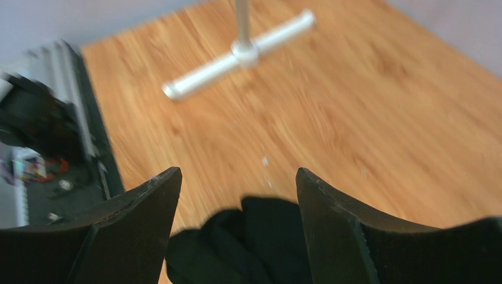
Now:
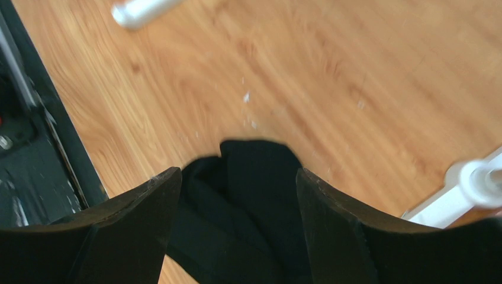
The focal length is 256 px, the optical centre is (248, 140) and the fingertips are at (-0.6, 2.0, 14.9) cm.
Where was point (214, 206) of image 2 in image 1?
[232, 253]
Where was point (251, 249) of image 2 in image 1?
out of view
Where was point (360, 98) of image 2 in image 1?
[363, 167]
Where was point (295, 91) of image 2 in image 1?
[306, 158]
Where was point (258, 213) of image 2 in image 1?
[271, 262]
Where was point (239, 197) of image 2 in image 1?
[255, 247]
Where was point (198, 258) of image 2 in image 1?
out of view
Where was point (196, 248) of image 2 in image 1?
out of view
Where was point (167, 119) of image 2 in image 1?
[197, 175]
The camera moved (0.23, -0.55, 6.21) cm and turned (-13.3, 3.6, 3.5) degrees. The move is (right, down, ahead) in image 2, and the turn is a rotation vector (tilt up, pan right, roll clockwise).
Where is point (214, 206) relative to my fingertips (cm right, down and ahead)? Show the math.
Same point in image 1: (232, 253)
Lens distortion: small, but the shift is too small to rely on once the turn is undone
Depth ≈ 30.7 cm
Right of the camera = (x − centre x) × depth ÷ focal length = (214 − 248) × 30.7 ÷ 256 = -4.1 cm
Down from the camera = (y − centre y) × depth ÷ focal length = (206 − 140) × 30.7 ÷ 256 = 7.9 cm
From the fingertips = (right, down, depth) − fingertips = (-4.1, 7.9, 30.7) − (-0.6, 2.0, 14.9) = (-3.5, 5.9, 15.8) cm
Between the fingers? no
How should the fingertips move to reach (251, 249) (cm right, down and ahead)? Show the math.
Same point in image 1: out of view, so can't triangulate
Depth ≈ 29.3 cm
Right of the camera = (x − centre x) × depth ÷ focal length = (251 − 248) × 29.3 ÷ 256 = 0.3 cm
Down from the camera = (y − centre y) × depth ÷ focal length = (249 − 140) × 29.3 ÷ 256 = 12.5 cm
From the fingertips = (right, down, depth) − fingertips = (0.3, 12.5, 29.3) − (-0.6, 2.0, 14.9) = (0.9, 10.5, 14.4) cm
Between the fingers? no
